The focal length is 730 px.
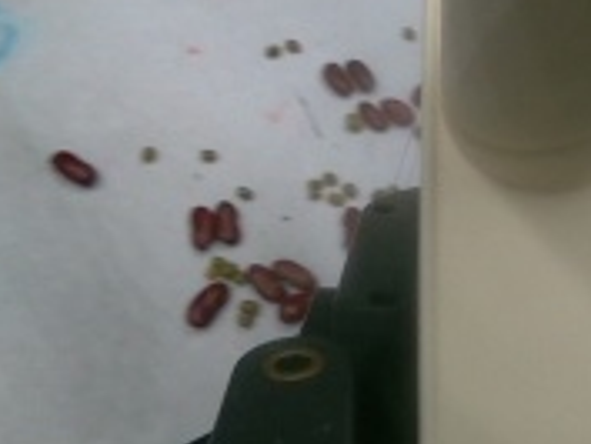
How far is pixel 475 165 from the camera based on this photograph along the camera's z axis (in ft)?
0.285

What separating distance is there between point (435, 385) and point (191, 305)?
157 millimetres

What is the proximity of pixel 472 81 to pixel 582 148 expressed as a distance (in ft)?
0.051

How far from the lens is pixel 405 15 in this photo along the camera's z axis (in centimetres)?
30.2

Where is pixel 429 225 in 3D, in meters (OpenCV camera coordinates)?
(0.016, 0.000, 0.084)

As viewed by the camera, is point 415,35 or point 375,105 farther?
point 415,35

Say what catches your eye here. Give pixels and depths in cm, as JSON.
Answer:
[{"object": "beans", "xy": [252, 268], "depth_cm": 23.1}]

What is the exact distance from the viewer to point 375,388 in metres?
0.078

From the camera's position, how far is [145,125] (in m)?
0.266

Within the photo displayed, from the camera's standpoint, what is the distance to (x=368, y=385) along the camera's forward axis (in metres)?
0.078

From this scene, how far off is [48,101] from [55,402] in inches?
4.30

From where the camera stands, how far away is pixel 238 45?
0.948ft

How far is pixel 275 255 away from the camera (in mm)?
235

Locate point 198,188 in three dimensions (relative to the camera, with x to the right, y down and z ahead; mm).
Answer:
(-30, -11, 251)

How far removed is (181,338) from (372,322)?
0.147m

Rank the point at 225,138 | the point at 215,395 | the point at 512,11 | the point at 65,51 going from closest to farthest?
the point at 512,11 → the point at 215,395 → the point at 225,138 → the point at 65,51

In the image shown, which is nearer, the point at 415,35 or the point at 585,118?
the point at 585,118

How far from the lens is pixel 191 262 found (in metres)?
0.235
